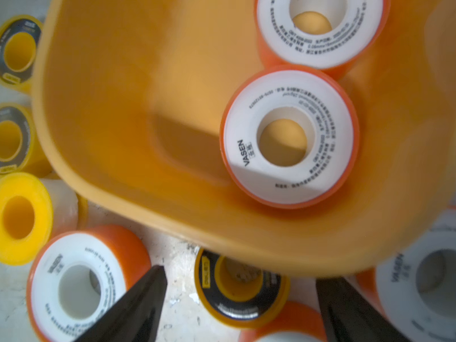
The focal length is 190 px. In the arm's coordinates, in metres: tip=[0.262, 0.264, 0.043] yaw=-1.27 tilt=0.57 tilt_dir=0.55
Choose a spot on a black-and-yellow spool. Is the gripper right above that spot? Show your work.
Black-and-yellow spool: pixel (239, 293)
Spot straight below the gripper: (235, 272)
Gap right in the image ≈ -0.002 m
Gap up in the image ≈ -0.018 m
Image right, in the arm's axes = (cos(yaw), sin(yaw)) = (cos(-1.27), sin(-1.27)) = (0.296, -0.955)
Image up, in the arm's axes = (-sin(yaw), cos(yaw)) = (0.955, 0.296)
Move = gap right · image right + gap up · image up = -0.002 · (0.296, -0.955) + (-0.018) · (0.955, 0.296) = (-0.018, -0.003) m
Goal = tip + move = (0.262, 0.264) + (-0.018, -0.003) = (0.244, 0.261) m
Length of the move = √((-0.018)² + (-0.003)²) = 0.018 m
Lined up (within 0.02 m)? 0.018 < 0.02, so yes
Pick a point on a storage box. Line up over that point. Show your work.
Storage box: pixel (118, 97)
Spot straight below the gripper: (235, 272)
Gap right in the image ≈ -0.070 m
Gap up in the image ≈ 0.091 m
Image right, in the arm's axes = (cos(yaw), sin(yaw)) = (cos(-1.27), sin(-1.27)) = (0.296, -0.955)
Image up, in the arm's axes = (-sin(yaw), cos(yaw)) = (0.955, 0.296)
Move = gap right · image right + gap up · image up = -0.070 · (0.296, -0.955) + 0.091 · (0.955, 0.296) = (0.066, 0.094) m
Goal = tip + move = (0.262, 0.264) + (0.066, 0.094) = (0.328, 0.358) m
Length of the move = √(0.066² + 0.094²) = 0.115 m
Already lined up (within 0.02 m)? 0.115 ≥ 0.02, so no
